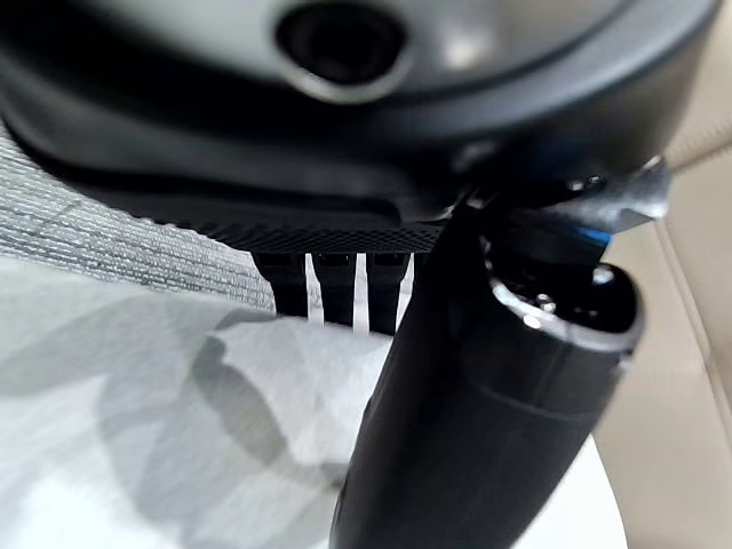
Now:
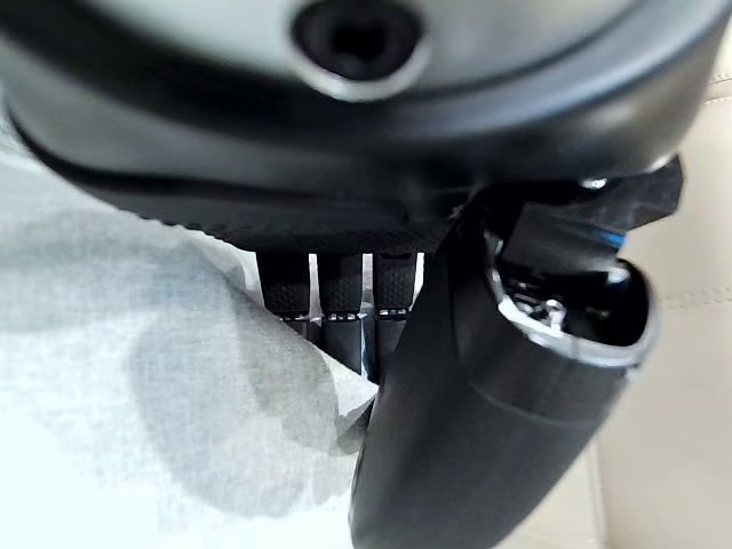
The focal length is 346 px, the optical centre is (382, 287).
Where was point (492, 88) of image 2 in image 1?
moved
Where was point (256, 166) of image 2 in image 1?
moved
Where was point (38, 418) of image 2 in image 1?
out of view
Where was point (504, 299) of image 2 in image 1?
moved
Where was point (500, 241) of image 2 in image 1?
moved
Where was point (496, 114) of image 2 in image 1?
moved
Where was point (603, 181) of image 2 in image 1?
moved
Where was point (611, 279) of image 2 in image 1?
on the gripper
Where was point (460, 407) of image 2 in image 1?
on the gripper
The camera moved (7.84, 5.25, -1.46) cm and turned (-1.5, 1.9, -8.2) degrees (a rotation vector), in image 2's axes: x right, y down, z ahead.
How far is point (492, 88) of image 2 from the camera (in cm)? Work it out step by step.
Match in image 1: it moved, so can't triangulate
Depth: about 5.5 cm
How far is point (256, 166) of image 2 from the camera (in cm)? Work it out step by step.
Match in image 1: it moved, so can't triangulate
Depth: about 6.3 cm
